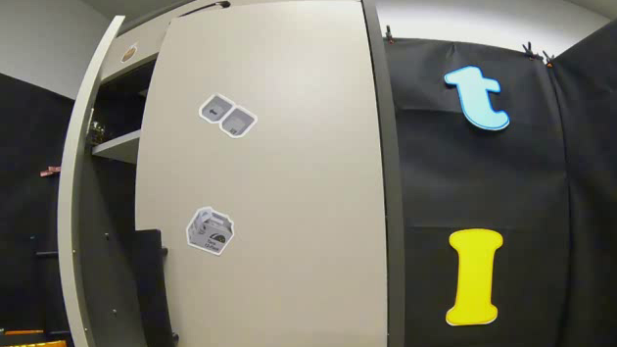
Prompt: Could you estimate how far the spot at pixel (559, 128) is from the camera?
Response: 0.780 m

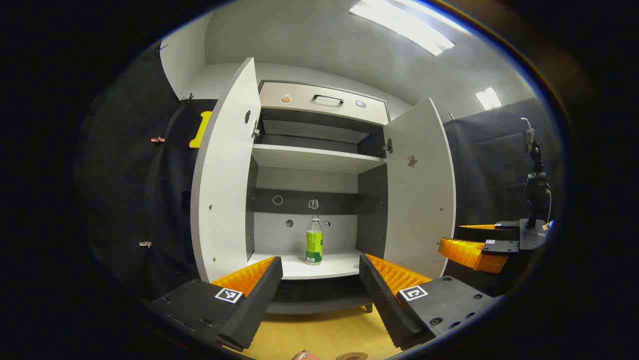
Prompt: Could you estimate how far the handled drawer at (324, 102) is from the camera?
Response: 0.535 m

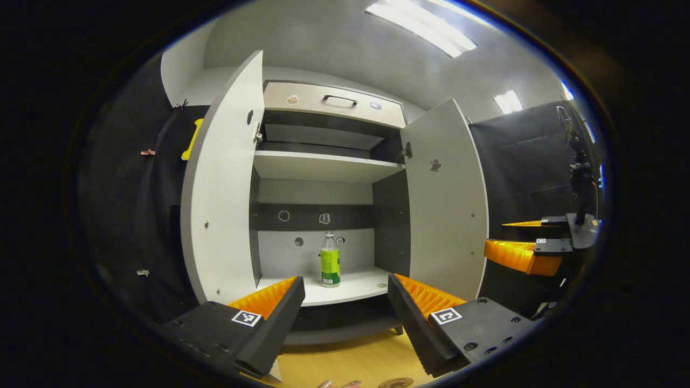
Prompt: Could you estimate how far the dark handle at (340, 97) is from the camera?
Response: 0.498 m

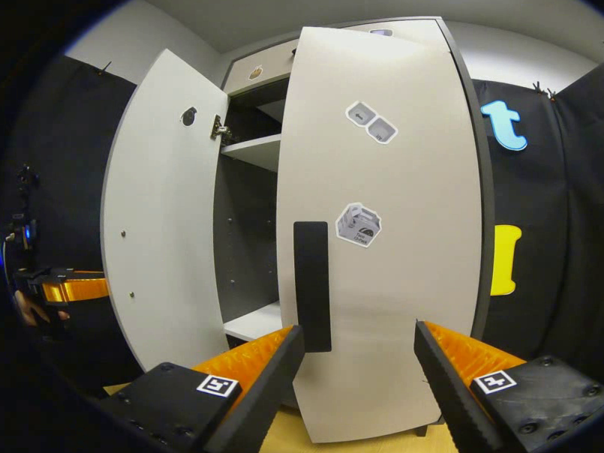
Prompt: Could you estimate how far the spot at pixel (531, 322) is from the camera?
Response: 0.556 m

